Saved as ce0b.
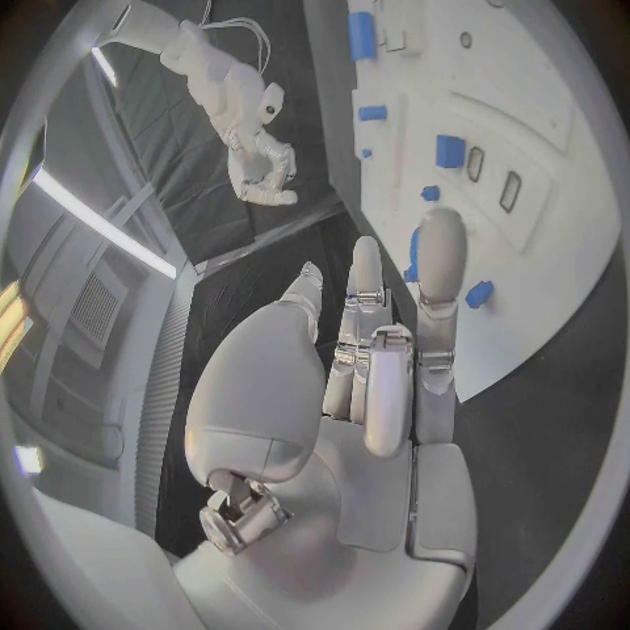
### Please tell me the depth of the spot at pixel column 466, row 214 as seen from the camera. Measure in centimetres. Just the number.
12.2

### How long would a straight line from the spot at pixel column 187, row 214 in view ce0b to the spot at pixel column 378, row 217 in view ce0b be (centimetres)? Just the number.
136.0

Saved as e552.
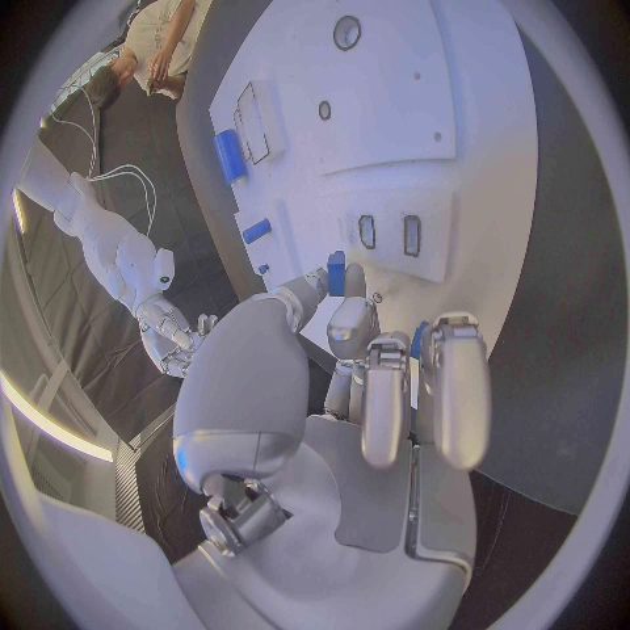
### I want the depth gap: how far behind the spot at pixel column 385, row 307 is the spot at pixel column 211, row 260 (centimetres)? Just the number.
86.9

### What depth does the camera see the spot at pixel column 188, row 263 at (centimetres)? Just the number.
90.4

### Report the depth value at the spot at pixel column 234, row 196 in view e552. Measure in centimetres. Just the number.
29.2

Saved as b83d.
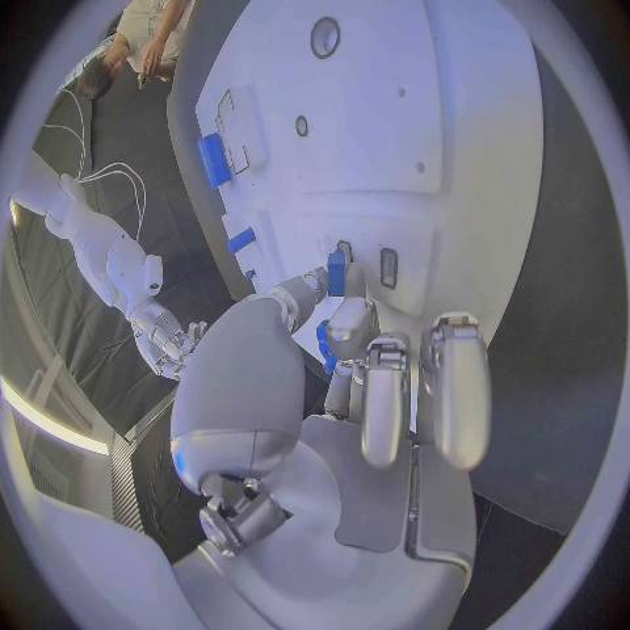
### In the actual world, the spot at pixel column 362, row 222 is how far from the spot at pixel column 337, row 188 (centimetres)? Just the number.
2.5

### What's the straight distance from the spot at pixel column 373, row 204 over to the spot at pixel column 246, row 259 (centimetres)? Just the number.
24.4

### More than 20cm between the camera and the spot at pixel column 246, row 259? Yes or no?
yes

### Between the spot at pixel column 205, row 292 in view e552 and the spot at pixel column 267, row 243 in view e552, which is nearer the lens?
spot at pixel column 267, row 243 in view e552

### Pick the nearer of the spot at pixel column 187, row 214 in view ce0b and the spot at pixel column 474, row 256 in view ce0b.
spot at pixel column 474, row 256 in view ce0b

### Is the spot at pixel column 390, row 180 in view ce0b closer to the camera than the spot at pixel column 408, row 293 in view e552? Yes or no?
no

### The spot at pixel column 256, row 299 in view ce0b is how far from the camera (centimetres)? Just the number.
102.0

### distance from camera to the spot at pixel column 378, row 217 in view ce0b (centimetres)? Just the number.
34.4

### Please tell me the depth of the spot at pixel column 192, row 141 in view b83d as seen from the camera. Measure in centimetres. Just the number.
25.5

